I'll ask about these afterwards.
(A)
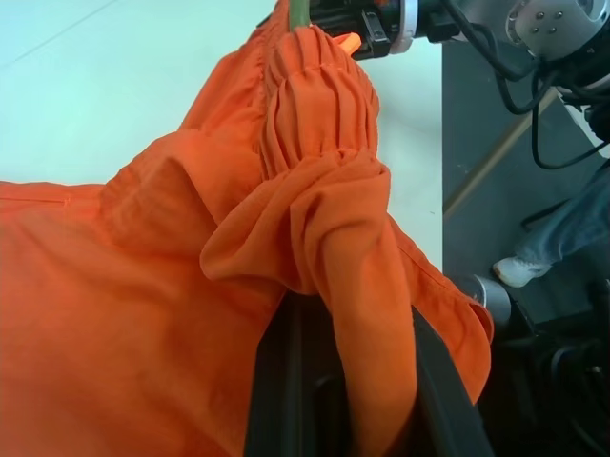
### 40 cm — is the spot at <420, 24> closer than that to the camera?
yes

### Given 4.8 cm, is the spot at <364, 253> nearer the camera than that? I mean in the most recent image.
no

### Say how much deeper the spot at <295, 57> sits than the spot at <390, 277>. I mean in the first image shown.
4.2 cm

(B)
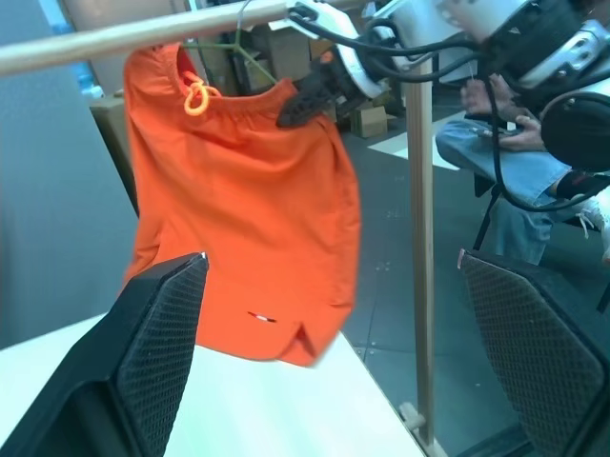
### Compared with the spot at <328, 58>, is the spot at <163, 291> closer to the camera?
yes

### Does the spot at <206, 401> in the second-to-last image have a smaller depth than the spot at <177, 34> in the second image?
yes

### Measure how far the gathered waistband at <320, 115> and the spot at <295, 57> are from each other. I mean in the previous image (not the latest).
2.6 cm

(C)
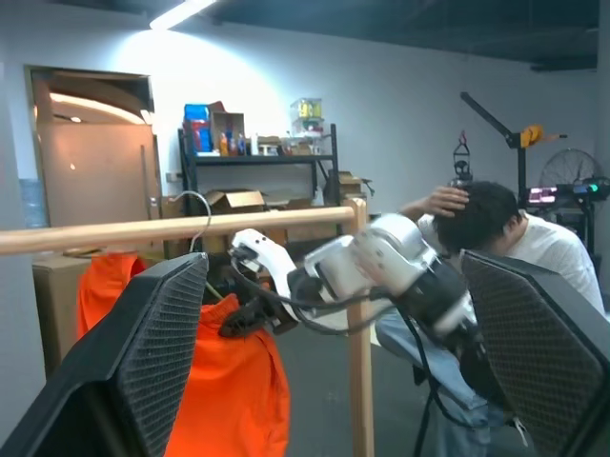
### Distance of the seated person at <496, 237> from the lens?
89.3 cm

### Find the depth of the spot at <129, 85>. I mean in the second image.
39.0 cm

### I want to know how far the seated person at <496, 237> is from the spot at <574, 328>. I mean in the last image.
92.6 cm

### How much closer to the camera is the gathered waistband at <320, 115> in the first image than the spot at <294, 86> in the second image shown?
26.1 cm

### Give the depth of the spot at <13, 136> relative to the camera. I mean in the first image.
25.6 cm

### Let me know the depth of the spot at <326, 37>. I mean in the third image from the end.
10.8 cm

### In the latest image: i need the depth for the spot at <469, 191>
90.7 cm

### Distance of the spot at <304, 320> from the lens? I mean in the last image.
39.5 cm

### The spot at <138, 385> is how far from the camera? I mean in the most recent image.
6.3 cm

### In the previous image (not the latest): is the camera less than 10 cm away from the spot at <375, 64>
no

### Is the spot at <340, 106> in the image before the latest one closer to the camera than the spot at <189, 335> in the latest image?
no

